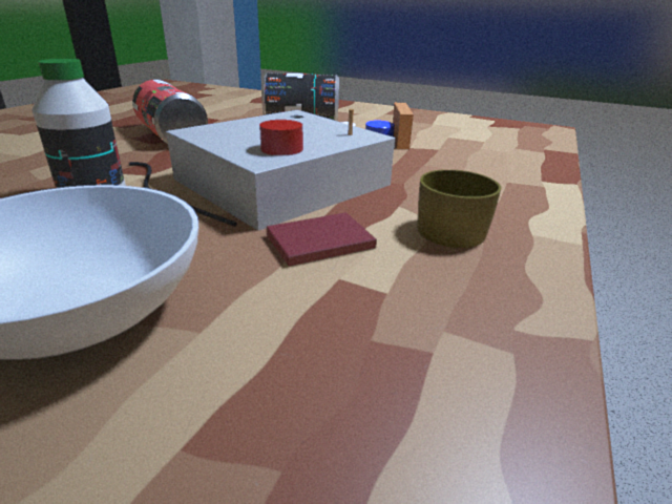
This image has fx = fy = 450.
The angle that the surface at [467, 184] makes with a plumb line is 2°.
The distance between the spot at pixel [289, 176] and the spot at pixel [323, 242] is 0.072 meters.
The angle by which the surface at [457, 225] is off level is 85°.
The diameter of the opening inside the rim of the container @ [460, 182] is 0.060 meters.
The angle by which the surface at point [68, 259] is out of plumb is 57°.
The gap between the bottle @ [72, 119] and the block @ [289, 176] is 0.050 meters.
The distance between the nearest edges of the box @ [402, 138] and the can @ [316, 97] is 0.079 meters.
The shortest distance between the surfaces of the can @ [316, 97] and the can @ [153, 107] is 0.093 meters.
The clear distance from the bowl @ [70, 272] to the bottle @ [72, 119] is 0.080 meters.
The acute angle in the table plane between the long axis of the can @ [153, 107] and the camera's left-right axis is 56°.
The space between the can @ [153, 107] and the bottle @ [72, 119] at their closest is 0.117 meters.
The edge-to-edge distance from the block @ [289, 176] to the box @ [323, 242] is 0.012 meters.
